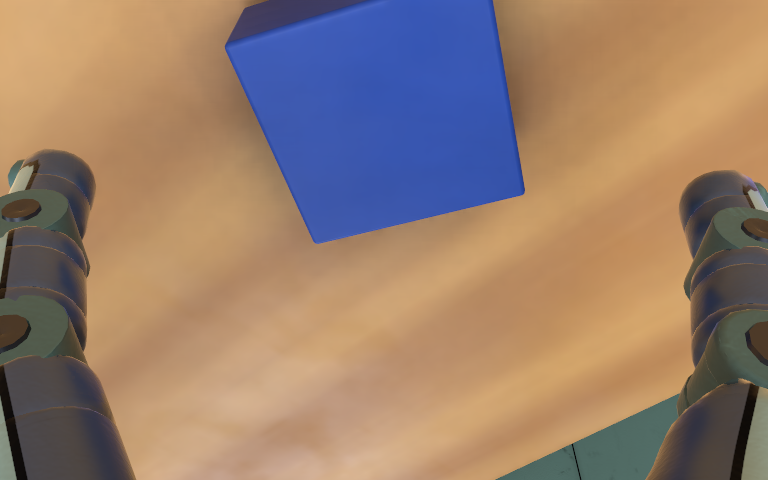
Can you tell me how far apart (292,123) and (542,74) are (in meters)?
0.05

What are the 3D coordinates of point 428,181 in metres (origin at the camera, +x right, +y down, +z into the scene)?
(0.009, -0.011, 0.116)

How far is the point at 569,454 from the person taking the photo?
30.6 cm

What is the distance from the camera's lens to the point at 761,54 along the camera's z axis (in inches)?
4.77

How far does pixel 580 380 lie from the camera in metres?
0.18

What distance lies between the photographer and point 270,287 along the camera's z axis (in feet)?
0.52

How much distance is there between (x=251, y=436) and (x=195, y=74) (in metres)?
0.12

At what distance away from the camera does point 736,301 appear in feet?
0.22

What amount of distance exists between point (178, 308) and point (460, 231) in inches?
3.08

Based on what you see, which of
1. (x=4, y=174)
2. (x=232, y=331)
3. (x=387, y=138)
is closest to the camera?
(x=387, y=138)

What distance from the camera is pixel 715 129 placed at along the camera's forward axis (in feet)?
0.43

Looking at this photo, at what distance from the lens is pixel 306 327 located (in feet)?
0.55

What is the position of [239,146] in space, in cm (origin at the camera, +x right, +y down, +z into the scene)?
(-3.2, -2.0, 13.2)

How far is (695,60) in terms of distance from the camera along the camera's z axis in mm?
122

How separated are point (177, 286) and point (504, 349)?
0.09 metres

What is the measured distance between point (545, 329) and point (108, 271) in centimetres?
11.8

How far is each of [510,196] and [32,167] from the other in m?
0.08

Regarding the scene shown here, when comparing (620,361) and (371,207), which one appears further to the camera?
(620,361)

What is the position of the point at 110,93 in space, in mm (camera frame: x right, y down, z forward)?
(-56, -30, 124)

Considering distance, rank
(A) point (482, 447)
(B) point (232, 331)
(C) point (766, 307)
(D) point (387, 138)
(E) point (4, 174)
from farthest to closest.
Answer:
(A) point (482, 447), (B) point (232, 331), (E) point (4, 174), (D) point (387, 138), (C) point (766, 307)

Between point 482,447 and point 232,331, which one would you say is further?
point 482,447

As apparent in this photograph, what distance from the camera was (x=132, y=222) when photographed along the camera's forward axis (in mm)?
145
